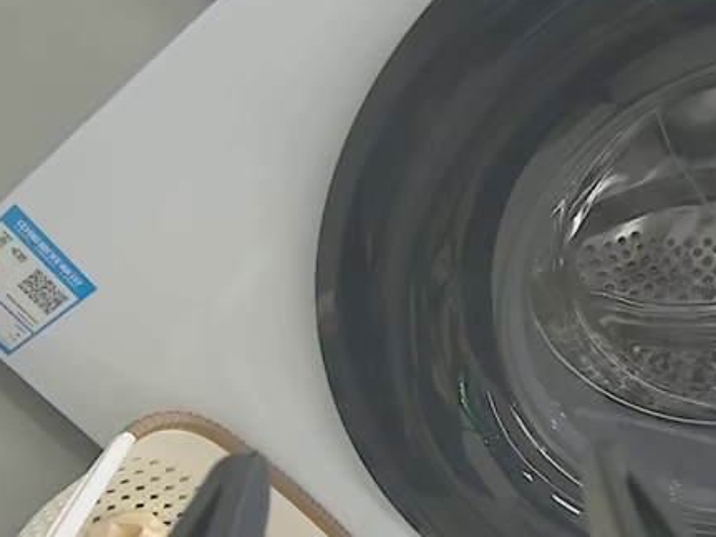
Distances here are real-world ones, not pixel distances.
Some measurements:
### Measure the straight-line distance from the point at <72, 514> to the point at <547, 526>. No need to be exact. Answer in a sentence.
It's about 29 centimeters.

### Out of the point at <2, 498> and the point at <289, 93>, which one is the farther away? Answer in a sentence.
The point at <2, 498> lies farther out.

### Tell me the distance from the camera to the point at <72, 514>. No need to be exact. Answer in a sentence.
It's roughly 41 centimeters from the lens.

### Quick one: depth of the point at <503, 236>? No need to be exact. Answer in a sentence.
The point at <503, 236> sits about 46 centimeters away.

### please estimate depth for the point at <547, 526>
No need to be exact. Tell me briefly.
About 51 centimeters.

### In three-dimensional space, how far apart are the point at <2, 498> and the point at <159, 425>? No need to be exact. Answer in a sentence.
It's about 15 centimeters.

